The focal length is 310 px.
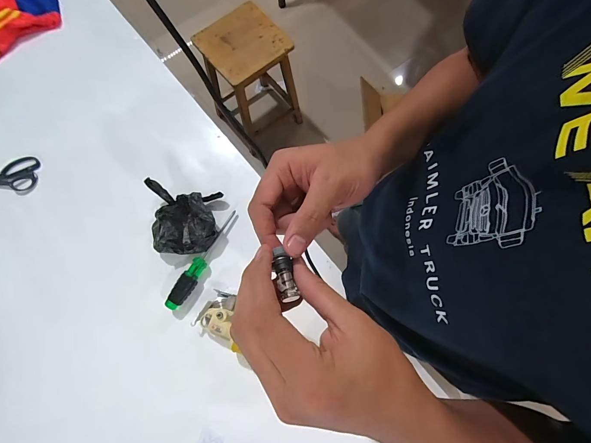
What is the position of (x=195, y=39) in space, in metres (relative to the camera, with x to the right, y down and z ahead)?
(-0.384, -0.698, 1.180)

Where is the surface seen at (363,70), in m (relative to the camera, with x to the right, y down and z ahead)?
(0.445, -0.985, 2.004)

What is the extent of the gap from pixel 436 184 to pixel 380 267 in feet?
0.46

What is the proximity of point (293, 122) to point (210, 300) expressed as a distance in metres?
1.21

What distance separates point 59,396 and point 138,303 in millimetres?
214

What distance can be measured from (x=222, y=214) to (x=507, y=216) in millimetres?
519

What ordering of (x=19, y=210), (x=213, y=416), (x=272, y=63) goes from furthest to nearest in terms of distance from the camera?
(x=272, y=63) → (x=19, y=210) → (x=213, y=416)

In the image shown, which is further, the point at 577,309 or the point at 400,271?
the point at 400,271

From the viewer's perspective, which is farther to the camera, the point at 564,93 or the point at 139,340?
the point at 139,340

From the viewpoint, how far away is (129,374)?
597mm

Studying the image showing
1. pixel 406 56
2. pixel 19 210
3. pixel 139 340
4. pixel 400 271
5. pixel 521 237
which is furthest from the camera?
pixel 406 56

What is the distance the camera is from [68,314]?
646mm

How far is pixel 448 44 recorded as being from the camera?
6.181ft

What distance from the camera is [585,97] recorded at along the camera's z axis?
182mm

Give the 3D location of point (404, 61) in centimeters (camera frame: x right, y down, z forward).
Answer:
(69.4, -101.8, 194.9)

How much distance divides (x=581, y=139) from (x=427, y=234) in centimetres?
14.4

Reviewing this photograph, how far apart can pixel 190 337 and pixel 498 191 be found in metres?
0.57

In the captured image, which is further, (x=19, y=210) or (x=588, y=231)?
(x=19, y=210)

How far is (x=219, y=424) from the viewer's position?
1.803 ft

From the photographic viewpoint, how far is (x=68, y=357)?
0.62m

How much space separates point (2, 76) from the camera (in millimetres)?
787

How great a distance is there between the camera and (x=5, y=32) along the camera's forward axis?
770mm

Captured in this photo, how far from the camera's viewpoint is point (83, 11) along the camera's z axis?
0.82m
